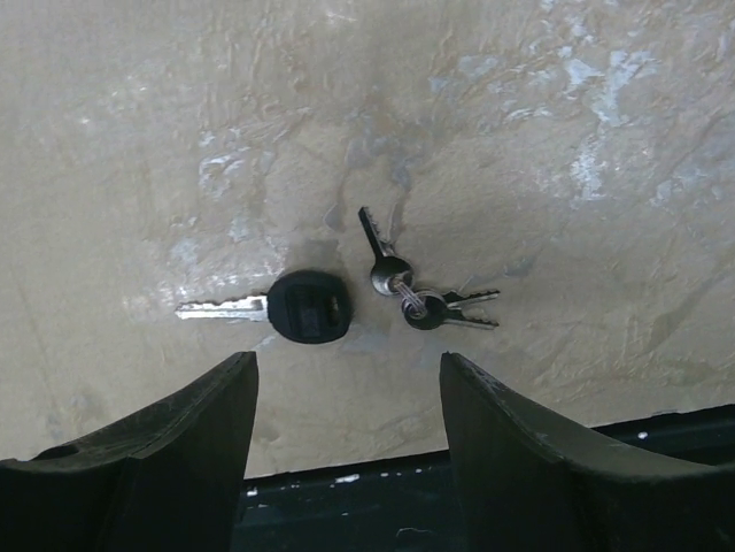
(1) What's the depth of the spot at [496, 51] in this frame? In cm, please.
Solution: 13.8 cm.
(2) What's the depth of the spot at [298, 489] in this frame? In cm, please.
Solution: 20.9 cm.
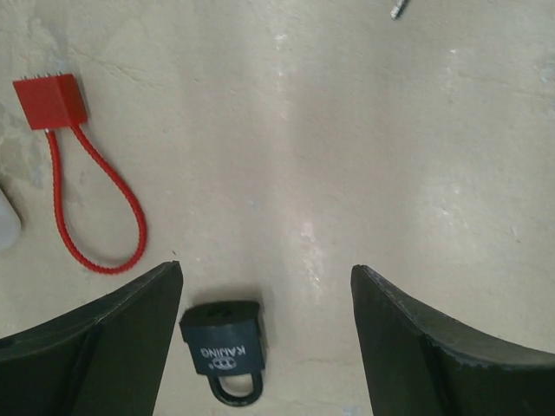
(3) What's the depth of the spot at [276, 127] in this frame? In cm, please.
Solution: 24.0 cm.
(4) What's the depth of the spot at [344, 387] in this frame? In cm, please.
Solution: 29.2 cm.
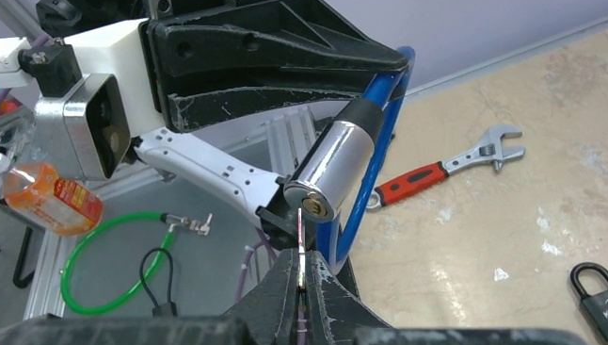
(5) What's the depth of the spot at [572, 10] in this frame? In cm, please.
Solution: 71.3 cm.
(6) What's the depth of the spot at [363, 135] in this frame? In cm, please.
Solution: 18.0 cm.
